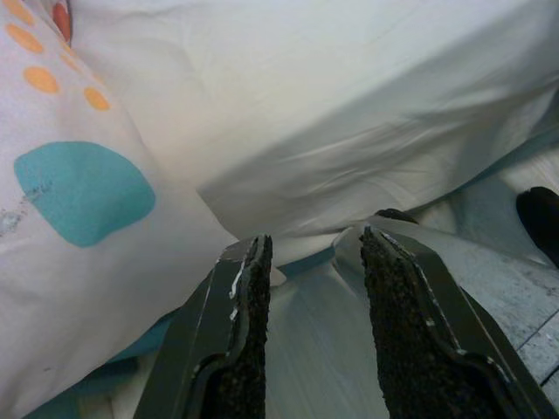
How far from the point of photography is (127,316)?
0.176m

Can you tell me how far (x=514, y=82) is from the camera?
27.7 cm

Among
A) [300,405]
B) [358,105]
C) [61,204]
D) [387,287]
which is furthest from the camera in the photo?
[300,405]

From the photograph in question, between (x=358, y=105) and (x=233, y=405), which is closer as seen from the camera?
(x=233, y=405)

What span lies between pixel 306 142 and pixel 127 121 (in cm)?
12.0

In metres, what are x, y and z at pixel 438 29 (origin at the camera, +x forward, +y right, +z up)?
(0.235, 0.109, 0.127)

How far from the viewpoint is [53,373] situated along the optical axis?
0.176m

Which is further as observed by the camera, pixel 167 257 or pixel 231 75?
pixel 231 75

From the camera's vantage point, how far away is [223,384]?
0.063 metres

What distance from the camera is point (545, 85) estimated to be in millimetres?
297

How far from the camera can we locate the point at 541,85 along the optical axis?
294 mm

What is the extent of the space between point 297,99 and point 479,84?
0.470 ft

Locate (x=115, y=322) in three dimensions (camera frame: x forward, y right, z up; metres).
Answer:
(0.175, -0.081, -0.053)

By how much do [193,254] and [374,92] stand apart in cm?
16.4

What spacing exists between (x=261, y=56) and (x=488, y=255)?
0.200 metres

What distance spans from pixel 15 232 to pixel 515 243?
66.3cm

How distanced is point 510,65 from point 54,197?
311mm

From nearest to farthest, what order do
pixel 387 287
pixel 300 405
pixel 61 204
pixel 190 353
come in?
pixel 190 353
pixel 387 287
pixel 61 204
pixel 300 405

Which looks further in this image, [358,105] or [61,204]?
[358,105]

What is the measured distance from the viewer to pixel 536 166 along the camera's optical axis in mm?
602

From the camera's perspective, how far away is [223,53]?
268 millimetres

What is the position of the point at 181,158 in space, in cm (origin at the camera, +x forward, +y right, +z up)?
(26.1, -7.2, 4.2)

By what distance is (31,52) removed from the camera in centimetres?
16.9
